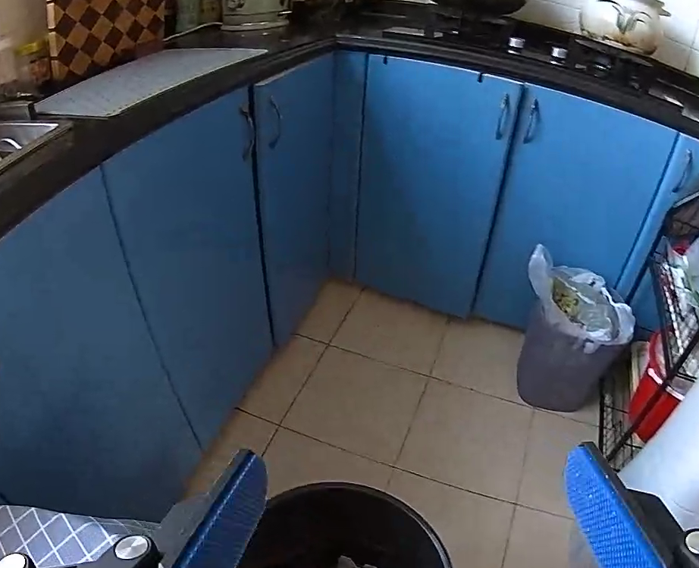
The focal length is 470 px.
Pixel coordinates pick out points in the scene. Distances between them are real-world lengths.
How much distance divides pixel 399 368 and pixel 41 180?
1.013m

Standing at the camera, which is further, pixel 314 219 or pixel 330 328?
pixel 330 328

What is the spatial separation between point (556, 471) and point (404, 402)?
16.93 inches

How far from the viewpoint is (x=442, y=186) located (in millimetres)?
1151

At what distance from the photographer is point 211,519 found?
82mm

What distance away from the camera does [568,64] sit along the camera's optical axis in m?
0.953

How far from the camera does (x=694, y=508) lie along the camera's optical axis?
1.683 ft

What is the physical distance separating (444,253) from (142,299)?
82.9 centimetres

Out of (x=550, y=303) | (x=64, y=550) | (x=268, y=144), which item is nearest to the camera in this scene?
(x=64, y=550)

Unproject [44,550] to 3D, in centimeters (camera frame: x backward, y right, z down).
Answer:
(-29.7, -28.3, 22.1)

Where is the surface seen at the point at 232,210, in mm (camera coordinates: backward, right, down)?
(-882, -229, -144)

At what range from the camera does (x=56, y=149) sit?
1.605 ft

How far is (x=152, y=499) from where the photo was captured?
807mm

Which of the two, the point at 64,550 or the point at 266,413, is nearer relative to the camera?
the point at 64,550

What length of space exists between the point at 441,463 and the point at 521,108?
0.852m

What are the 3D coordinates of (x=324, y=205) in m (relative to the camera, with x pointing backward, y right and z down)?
(-1.300, -0.072, -0.219)

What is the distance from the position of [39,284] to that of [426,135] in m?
0.900

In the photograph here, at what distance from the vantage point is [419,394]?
1.186 metres

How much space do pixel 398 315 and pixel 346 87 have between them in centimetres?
69.1

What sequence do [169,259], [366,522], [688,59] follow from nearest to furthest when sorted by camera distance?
[366,522]
[169,259]
[688,59]

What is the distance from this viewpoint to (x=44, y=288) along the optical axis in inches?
19.67

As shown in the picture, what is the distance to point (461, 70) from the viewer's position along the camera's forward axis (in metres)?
0.958

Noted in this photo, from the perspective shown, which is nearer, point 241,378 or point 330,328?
point 241,378
